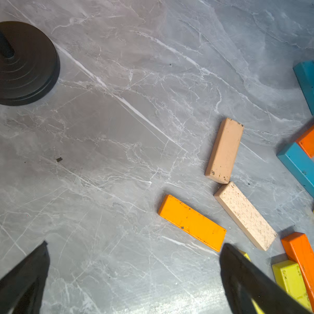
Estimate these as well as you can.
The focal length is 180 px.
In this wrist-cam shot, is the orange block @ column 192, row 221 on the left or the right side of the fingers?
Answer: Right.
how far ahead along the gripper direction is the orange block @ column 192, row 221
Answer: 99 mm ahead.
